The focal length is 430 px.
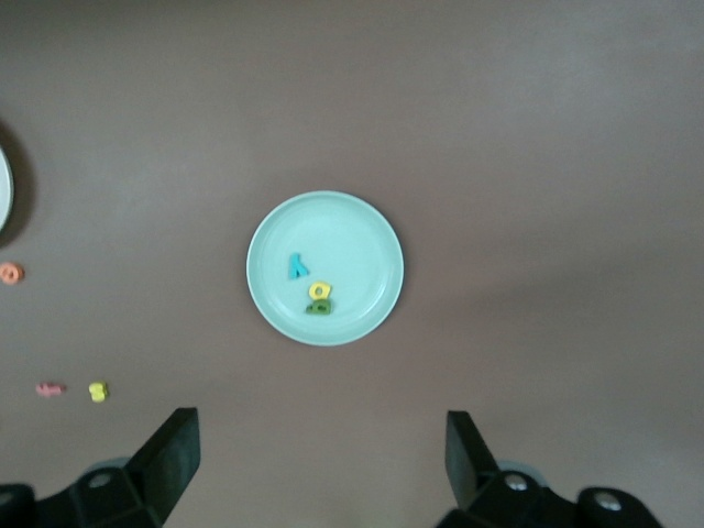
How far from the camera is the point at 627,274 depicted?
56.7 centimetres

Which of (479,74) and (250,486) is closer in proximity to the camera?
(479,74)

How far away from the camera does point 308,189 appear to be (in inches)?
21.43

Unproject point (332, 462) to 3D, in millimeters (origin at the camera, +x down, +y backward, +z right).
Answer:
(287, -618, -32)

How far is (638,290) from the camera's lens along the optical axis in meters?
0.571

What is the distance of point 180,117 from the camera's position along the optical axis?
20.74 inches

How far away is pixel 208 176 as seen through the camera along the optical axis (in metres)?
0.540

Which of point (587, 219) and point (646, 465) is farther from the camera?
point (646, 465)

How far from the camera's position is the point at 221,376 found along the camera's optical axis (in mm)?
592

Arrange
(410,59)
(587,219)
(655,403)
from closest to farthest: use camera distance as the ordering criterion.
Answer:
(410,59), (587,219), (655,403)

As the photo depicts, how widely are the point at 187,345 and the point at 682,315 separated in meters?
0.681

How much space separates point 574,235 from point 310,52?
410 millimetres

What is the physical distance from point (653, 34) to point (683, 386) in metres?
0.472

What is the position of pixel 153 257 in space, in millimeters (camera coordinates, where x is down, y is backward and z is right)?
(-10, -560, -266)

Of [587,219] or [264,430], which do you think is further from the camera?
[264,430]

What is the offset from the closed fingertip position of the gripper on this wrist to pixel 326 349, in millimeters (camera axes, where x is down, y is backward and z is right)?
(55, -421, -28)

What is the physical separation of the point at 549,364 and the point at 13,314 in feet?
2.425

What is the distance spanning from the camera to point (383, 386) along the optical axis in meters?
0.596

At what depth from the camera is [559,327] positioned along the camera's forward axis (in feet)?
1.905

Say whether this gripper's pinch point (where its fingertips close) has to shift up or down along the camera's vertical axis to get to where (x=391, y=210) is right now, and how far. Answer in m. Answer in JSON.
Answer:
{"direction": "up", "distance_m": 0.131}

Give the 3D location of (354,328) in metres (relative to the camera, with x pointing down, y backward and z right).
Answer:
(0.083, -0.566, 0.000)

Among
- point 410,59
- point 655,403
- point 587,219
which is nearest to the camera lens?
point 410,59

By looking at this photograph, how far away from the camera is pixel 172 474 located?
127 millimetres

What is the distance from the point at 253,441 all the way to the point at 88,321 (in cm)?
28.3

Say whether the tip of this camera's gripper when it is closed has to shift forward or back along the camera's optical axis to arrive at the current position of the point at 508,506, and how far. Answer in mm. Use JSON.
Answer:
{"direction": "back", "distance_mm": 68}

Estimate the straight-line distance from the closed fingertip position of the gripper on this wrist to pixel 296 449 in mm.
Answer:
501

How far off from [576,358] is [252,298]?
45.5cm
